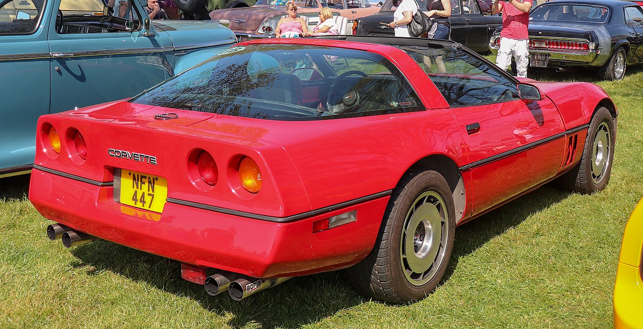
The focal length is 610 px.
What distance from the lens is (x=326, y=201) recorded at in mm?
2574

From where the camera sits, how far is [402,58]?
347 centimetres

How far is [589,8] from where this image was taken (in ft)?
35.6

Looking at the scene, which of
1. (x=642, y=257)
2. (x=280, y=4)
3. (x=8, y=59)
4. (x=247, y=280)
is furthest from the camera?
(x=280, y=4)

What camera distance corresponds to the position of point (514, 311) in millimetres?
3160

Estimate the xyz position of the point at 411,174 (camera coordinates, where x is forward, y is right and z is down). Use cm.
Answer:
(308, 46, 5)

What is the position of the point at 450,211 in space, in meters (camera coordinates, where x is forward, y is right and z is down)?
(3.36, 0.71, 0.26)

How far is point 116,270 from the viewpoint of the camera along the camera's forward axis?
3.47 m

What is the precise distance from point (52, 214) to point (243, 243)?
1.28 meters

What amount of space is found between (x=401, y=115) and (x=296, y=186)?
92 cm

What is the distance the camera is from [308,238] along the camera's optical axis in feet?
8.30

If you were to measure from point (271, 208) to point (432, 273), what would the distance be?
1.27m

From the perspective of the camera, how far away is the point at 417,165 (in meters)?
3.18

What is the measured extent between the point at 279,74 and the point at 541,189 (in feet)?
9.61

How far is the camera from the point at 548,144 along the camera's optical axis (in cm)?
416

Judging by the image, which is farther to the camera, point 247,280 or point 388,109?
point 388,109

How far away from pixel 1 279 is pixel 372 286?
2042 millimetres

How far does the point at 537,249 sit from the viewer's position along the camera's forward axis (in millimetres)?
3932

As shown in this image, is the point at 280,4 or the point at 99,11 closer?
the point at 99,11

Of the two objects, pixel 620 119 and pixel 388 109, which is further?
pixel 620 119

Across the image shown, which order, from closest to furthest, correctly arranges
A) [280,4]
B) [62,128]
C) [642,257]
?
[642,257]
[62,128]
[280,4]

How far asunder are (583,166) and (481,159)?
5.70 ft

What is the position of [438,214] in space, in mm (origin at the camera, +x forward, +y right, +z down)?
(3309, 634, 270)
